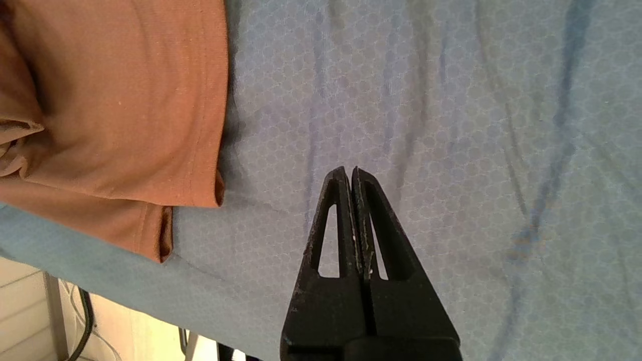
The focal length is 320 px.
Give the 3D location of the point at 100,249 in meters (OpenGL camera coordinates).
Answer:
(-0.206, -0.064, -0.295)

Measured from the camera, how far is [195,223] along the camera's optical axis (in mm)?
249

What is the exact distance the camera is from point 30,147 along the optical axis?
0.264 meters

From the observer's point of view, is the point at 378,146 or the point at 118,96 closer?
the point at 378,146

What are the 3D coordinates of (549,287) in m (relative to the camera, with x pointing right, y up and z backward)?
(0.122, -0.058, -0.171)

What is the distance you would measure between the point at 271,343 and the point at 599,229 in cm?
22.6

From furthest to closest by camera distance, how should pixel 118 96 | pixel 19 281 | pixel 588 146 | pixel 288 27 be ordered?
pixel 19 281 → pixel 118 96 → pixel 288 27 → pixel 588 146

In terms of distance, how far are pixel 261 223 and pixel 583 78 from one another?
198mm

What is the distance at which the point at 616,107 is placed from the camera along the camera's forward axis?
0.145 metres

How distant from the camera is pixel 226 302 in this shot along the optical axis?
10.10 inches

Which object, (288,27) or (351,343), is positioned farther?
(288,27)

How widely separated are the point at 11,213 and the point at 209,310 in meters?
0.239

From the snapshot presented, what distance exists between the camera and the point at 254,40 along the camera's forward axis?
0.198 m

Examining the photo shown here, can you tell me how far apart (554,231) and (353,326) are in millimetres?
148

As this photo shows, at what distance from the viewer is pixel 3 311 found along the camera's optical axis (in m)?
1.254

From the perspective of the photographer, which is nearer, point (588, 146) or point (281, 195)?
point (588, 146)

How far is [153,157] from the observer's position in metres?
0.236

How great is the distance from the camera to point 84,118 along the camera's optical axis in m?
0.253

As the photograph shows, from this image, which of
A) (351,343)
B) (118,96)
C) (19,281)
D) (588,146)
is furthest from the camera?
(19,281)

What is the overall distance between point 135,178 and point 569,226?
276 mm

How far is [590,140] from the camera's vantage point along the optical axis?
15.1cm

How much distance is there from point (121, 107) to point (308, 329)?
242 millimetres

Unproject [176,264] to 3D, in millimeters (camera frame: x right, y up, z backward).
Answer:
(-121, -70, -265)
